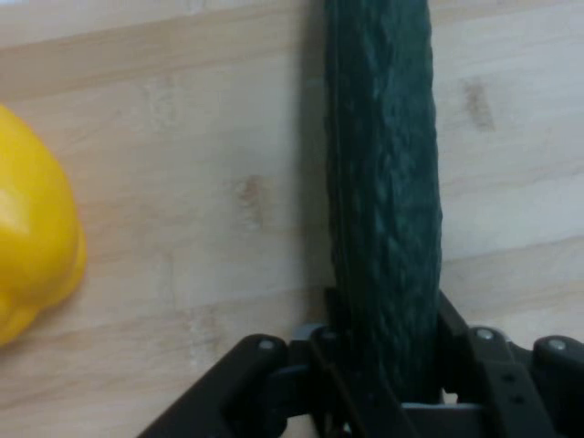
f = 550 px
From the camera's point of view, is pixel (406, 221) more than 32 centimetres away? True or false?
false
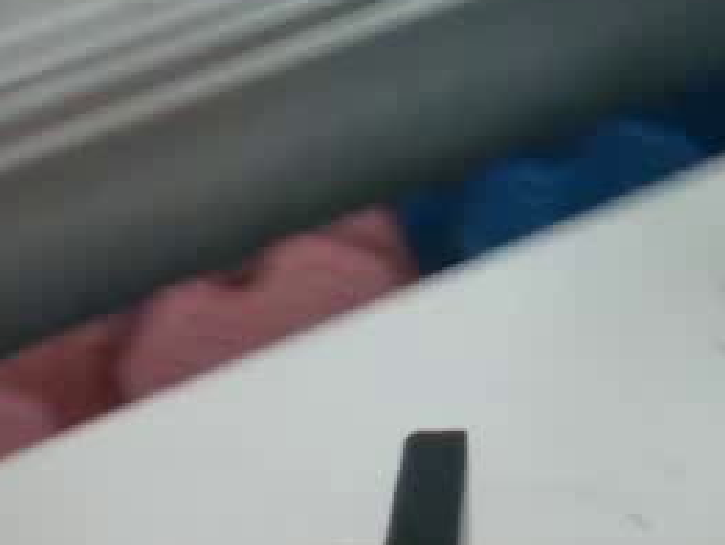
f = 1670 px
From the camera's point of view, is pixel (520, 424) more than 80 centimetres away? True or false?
false
